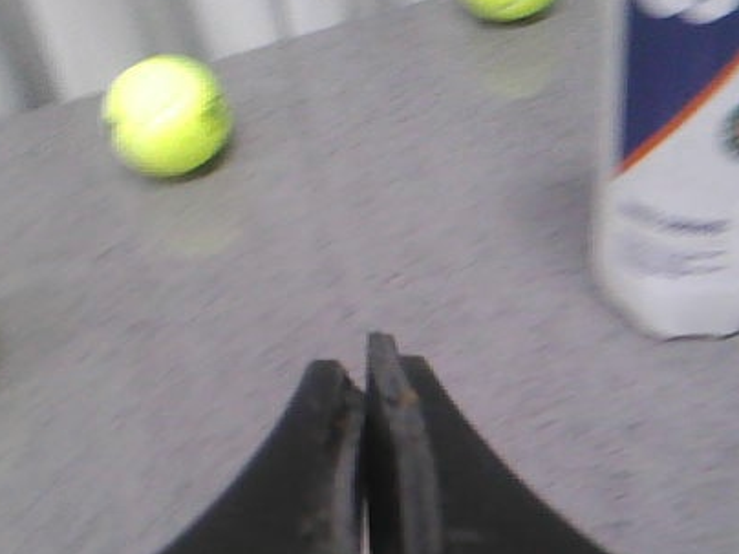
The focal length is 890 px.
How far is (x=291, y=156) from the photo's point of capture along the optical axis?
526mm

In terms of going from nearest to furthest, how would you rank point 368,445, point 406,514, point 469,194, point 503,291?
point 406,514
point 368,445
point 503,291
point 469,194

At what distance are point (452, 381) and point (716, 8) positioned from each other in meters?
0.185

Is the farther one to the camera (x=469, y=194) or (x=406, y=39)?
(x=406, y=39)

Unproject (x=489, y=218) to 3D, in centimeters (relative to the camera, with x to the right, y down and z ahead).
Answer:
(6.2, -3.0, 46.4)

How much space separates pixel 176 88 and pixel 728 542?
0.344 m

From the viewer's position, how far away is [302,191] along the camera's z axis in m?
0.499

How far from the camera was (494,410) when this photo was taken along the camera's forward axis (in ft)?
1.230

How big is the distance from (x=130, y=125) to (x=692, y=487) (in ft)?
1.094

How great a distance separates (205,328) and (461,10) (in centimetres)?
33.4

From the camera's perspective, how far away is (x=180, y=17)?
23.87 inches

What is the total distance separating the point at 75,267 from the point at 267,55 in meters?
0.229

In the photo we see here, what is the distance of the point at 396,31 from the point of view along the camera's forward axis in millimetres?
626

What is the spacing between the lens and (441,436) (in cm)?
9.5

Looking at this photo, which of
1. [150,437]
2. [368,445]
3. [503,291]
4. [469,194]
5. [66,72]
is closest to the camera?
[368,445]

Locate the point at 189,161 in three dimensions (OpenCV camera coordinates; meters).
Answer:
(-0.103, -0.066, 0.508)

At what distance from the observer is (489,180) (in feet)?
1.600

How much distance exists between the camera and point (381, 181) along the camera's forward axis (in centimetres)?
49.8

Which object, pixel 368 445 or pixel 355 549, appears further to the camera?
pixel 368 445

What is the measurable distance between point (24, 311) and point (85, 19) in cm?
23.0

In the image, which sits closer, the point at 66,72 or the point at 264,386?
the point at 264,386

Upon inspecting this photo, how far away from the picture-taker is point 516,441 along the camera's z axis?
36.3 cm

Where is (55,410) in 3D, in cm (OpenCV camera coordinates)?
(-13.9, 5.9, 40.3)
